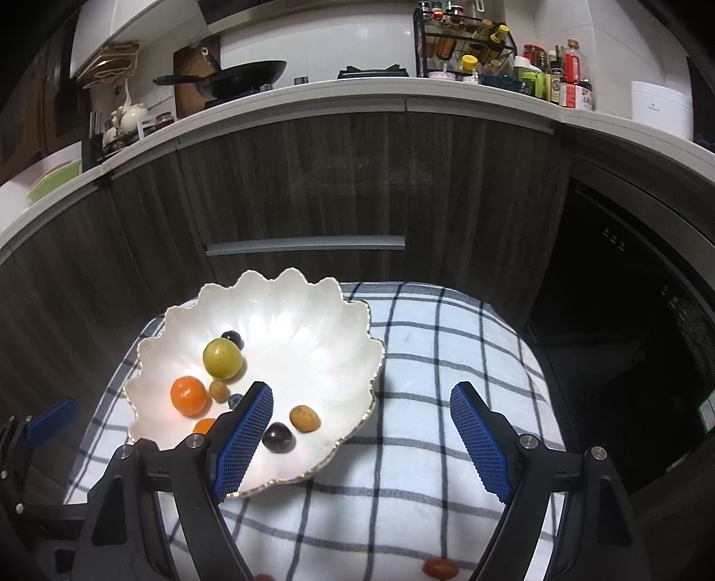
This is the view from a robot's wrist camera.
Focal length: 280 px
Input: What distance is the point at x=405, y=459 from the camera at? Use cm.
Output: approx. 22.1 cm
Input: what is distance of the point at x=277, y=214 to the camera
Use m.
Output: approx. 0.648 m
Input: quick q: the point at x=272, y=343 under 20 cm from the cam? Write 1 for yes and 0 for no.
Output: 0
